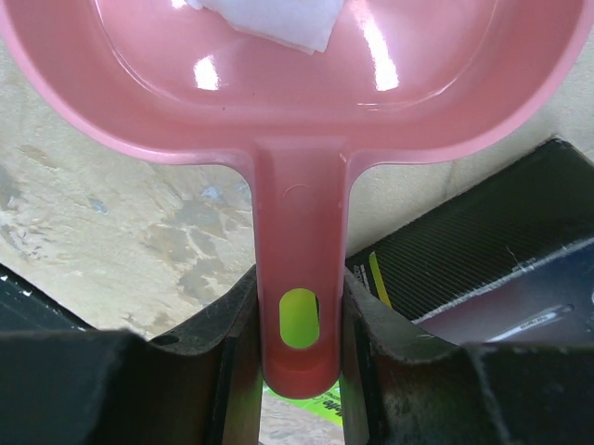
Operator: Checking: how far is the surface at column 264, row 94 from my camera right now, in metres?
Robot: Estimated at 0.123 metres.
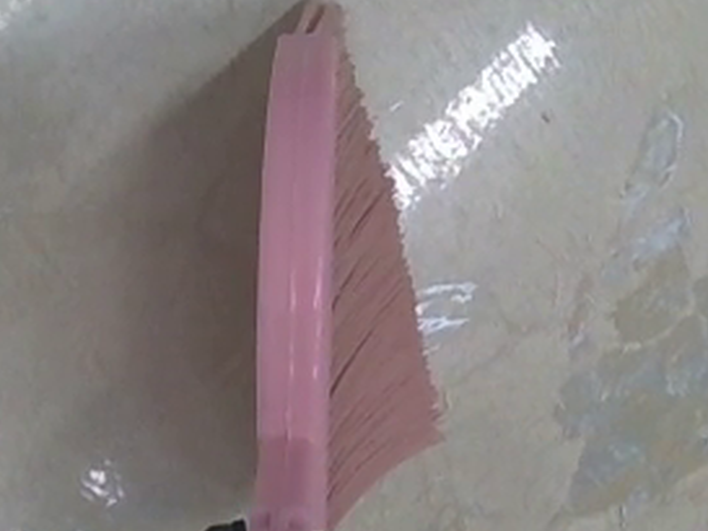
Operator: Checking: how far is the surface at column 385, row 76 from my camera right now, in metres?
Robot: Estimated at 0.248 metres.
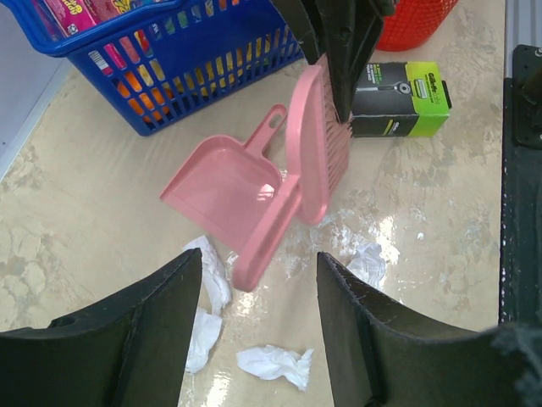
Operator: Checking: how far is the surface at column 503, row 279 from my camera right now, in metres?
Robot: Estimated at 0.426 metres.
